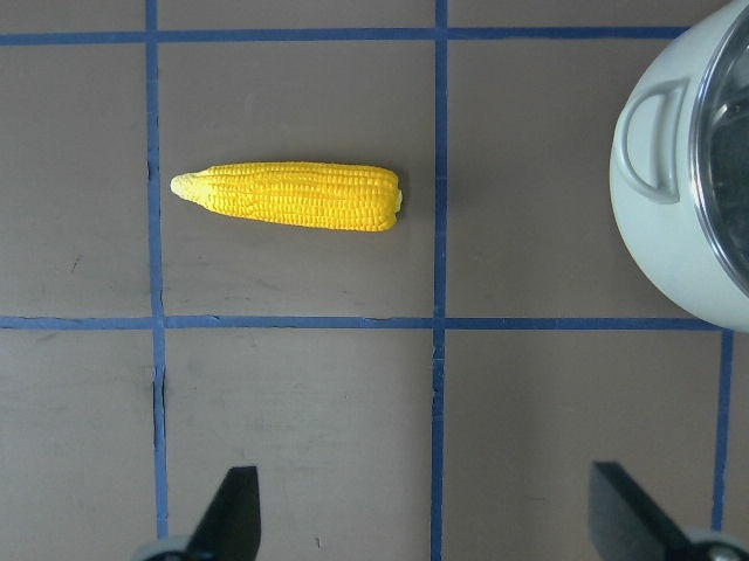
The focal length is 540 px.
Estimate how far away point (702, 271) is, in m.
0.355
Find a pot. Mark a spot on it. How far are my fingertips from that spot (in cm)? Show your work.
Where the fingertips would meet: at (419, 476), depth ≈ 16.0 cm
Pot: at (680, 152), depth ≈ 33.1 cm
Ahead = object depth − fingertip depth = 33.1 − 16.0 = 17.1 cm
Right of the fingertips ≈ 17.3 cm
Down from the fingertips ≈ -13.7 cm
Distance = √(ahead² + right² + down²) = √(17.1² + 17.3² + (-13.7)²) = 27.9 cm
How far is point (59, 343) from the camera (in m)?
0.466
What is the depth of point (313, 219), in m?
0.417
